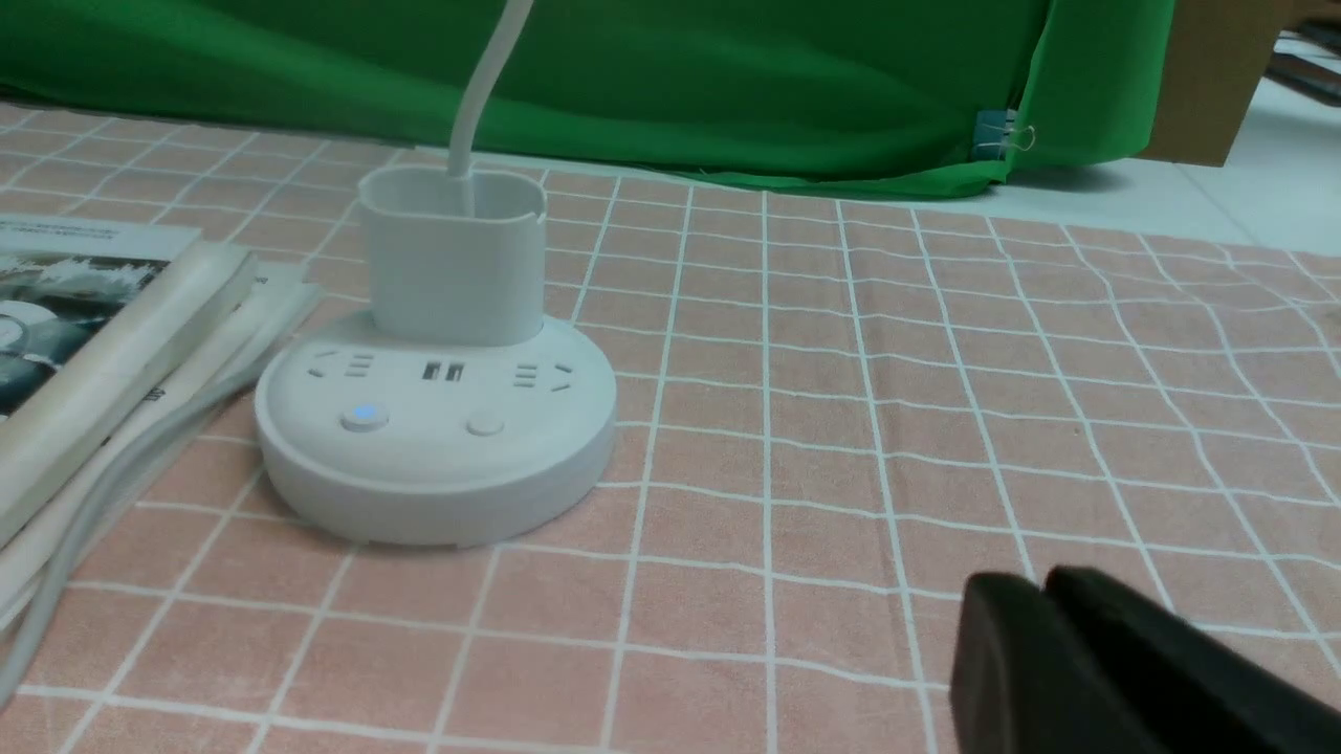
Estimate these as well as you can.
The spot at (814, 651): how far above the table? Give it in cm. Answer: Around 0.0cm
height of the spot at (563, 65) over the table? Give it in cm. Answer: Around 5.9cm
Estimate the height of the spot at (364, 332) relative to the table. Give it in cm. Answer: Around 3.2cm
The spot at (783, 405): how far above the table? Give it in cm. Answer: Around 0.0cm
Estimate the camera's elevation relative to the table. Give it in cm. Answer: Around 24.2cm
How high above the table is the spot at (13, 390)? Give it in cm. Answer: Around 3.9cm
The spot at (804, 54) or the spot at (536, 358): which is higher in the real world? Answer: The spot at (804, 54)
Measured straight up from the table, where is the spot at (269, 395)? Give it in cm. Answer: Around 3.0cm
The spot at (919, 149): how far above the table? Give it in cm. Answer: Around 2.8cm
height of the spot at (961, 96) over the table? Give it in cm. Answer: Around 6.3cm
